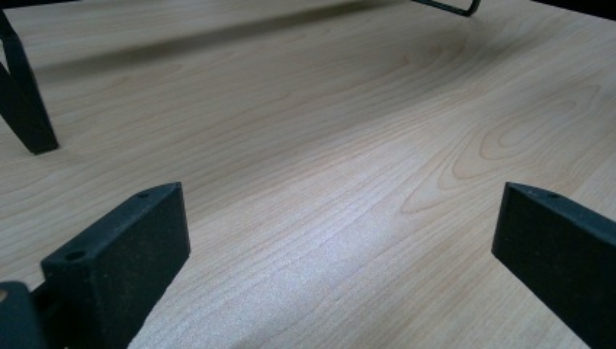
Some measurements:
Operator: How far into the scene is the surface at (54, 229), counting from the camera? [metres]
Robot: 0.101 m
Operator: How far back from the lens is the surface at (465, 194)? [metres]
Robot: 0.124 m
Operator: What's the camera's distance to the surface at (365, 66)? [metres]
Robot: 0.208 m
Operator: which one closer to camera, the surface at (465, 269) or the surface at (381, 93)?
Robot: the surface at (465, 269)
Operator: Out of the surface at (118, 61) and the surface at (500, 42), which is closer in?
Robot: the surface at (118, 61)
